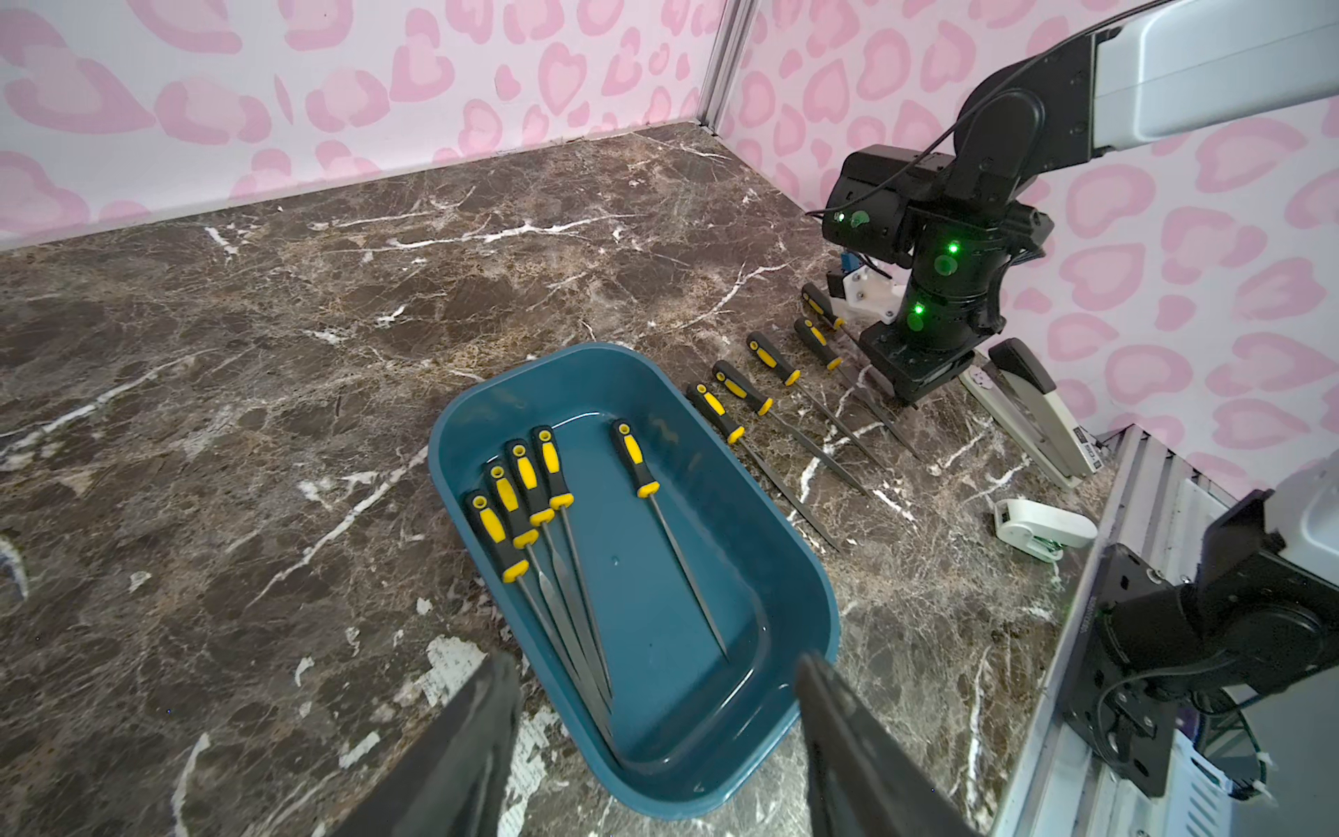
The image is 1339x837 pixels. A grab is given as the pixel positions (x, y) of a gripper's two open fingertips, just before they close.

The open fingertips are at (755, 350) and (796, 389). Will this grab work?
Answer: No

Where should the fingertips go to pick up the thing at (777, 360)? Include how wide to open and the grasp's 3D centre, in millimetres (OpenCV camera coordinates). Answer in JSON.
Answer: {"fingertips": [[753, 374], [796, 365]], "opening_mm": 55, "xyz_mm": [119, -44, 463]}

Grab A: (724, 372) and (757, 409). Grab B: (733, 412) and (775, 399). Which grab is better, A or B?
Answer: B

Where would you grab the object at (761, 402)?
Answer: [[709, 358], [774, 425]]

